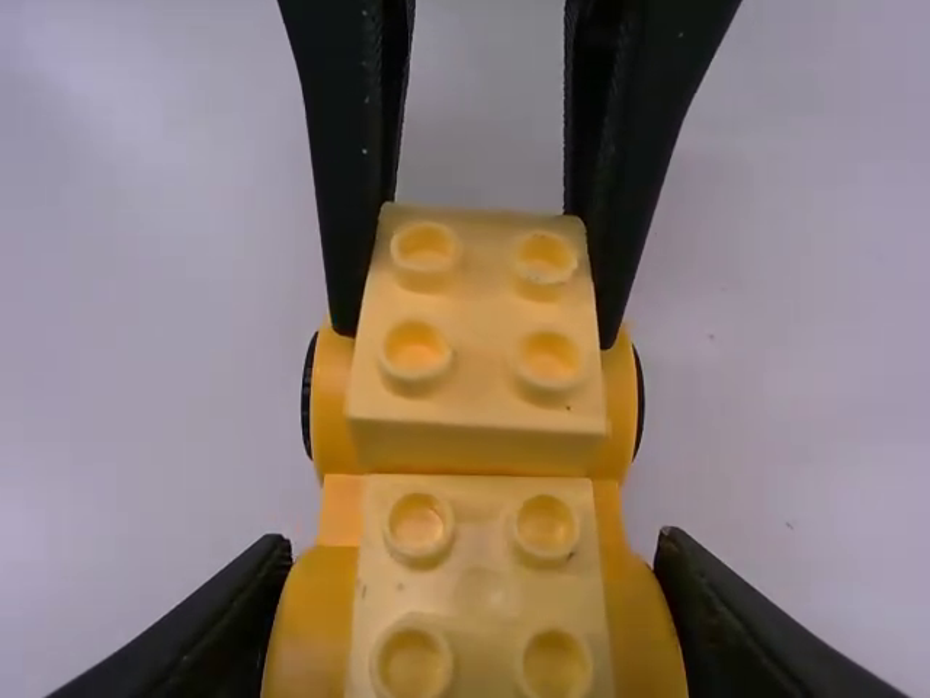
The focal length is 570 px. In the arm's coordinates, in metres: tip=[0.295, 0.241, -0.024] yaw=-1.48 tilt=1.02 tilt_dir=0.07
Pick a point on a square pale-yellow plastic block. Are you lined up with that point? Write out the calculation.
Square pale-yellow plastic block: at (480, 588)
Spot straight below the gripper: (470, 564)
Error right in the image ~ 0.000 m
Error up in the image ~ -0.008 m
Image right, in the arm's axes = (cos(yaw), sin(yaw)) = (cos(-1.48), sin(-1.48)) = (0.091, -0.996)
Image up, in the arm's axes = (-sin(yaw), cos(yaw)) = (0.996, 0.091)
Move = error right * image right + error up * image up = 0.000 * (0.091, -0.996) + (-0.008) * (0.996, 0.091) = (-0.008, -0.001) m
Goal = tip + move = (0.295, 0.241) + (-0.008, -0.001) = (0.287, 0.240) m
Length of the move = sqrt((-0.008)**2 + (-0.001)**2) = 0.008 m
Lined up (within 0.02 m)? 0.008 < 0.02, so yes
